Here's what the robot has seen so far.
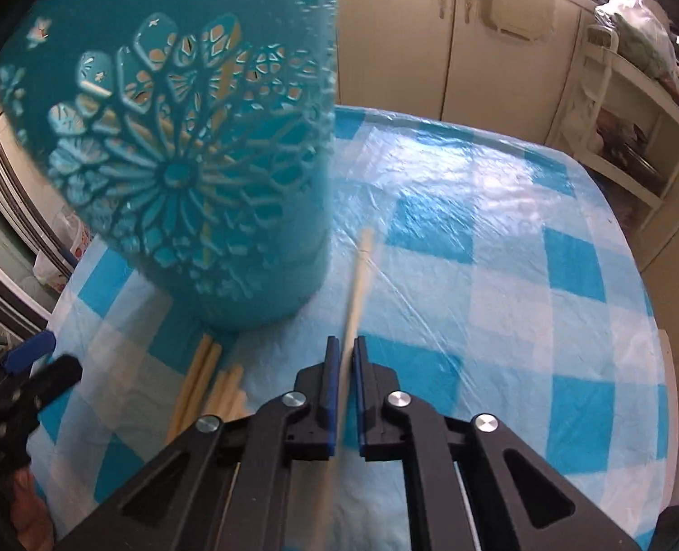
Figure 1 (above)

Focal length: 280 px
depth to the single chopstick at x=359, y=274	15 cm
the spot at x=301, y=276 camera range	12 cm
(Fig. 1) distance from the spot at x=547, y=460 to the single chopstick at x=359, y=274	14 cm
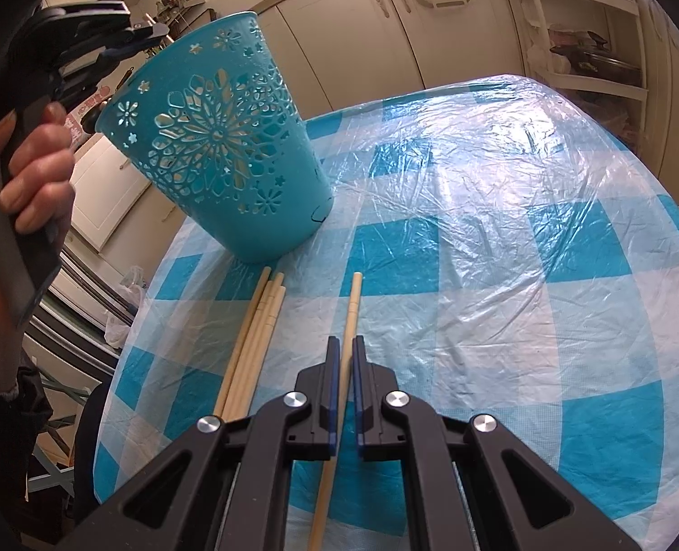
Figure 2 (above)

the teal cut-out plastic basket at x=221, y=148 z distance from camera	13 cm
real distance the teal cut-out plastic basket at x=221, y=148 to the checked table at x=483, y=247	15 cm
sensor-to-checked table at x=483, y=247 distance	13 cm
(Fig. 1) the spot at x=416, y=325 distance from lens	13 cm
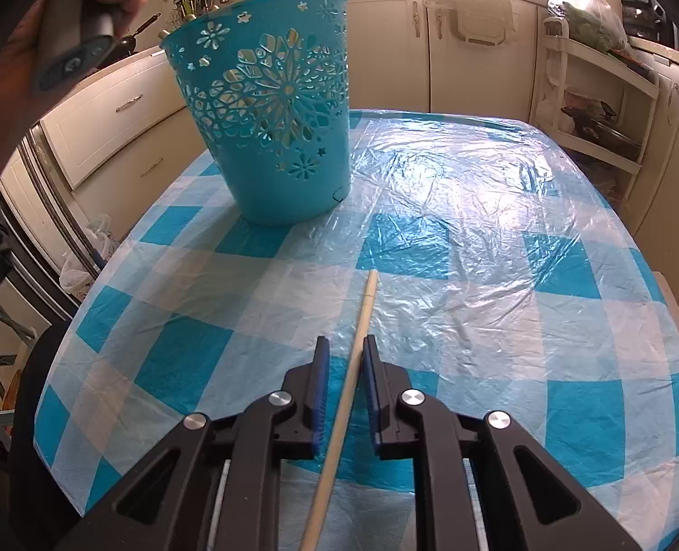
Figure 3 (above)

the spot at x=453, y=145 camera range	26 cm
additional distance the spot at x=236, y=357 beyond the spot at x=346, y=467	4 cm
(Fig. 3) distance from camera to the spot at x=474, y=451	6 cm
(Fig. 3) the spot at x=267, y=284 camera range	17 cm
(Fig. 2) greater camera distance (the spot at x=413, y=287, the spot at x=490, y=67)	The spot at x=490, y=67
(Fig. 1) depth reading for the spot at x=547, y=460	8 cm
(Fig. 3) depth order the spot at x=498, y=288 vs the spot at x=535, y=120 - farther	The spot at x=535, y=120
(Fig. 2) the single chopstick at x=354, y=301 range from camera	15 cm
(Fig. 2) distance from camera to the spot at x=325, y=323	15 cm
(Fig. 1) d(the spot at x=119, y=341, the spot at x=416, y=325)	18 cm
